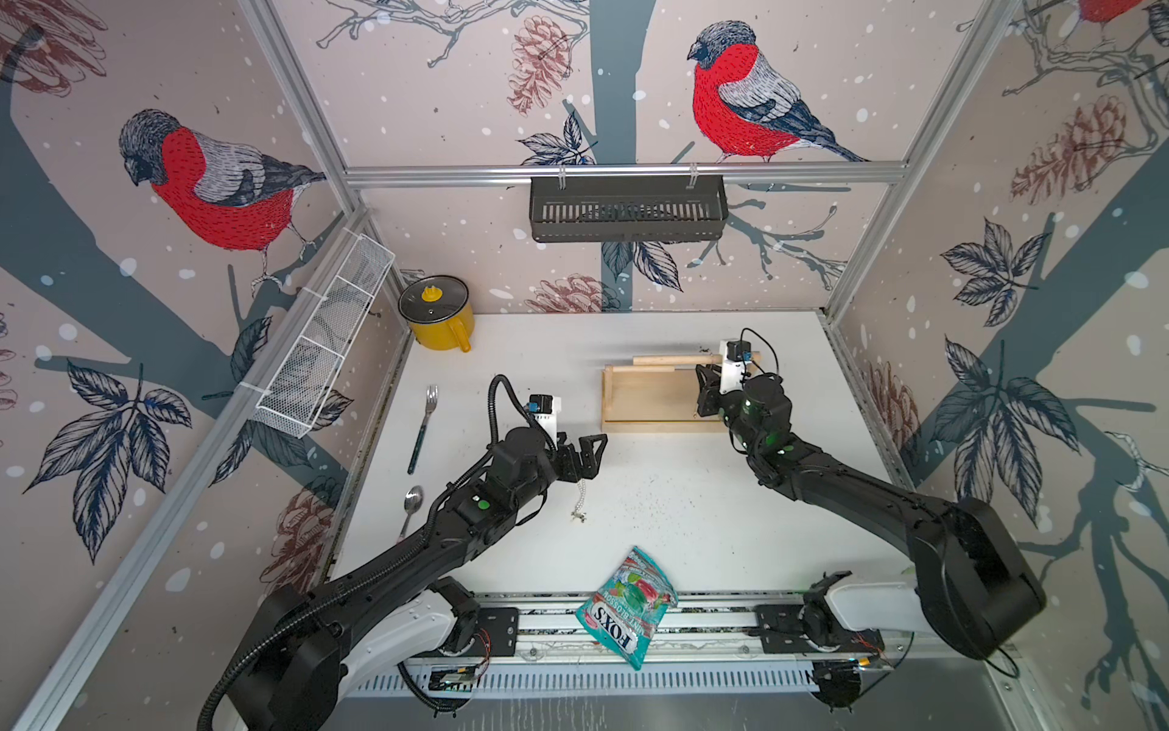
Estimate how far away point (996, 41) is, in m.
0.747
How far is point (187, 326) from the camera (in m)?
0.620
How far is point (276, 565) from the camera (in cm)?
77.0
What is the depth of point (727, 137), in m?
0.919
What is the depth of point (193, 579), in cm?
61.1
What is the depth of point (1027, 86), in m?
0.674
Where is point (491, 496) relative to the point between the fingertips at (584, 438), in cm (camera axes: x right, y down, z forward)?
-12.8, 4.7, -17.7
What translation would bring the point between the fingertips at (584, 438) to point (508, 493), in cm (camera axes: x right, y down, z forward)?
-9.9, 3.6, -20.1
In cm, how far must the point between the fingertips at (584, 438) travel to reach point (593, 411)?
22.7
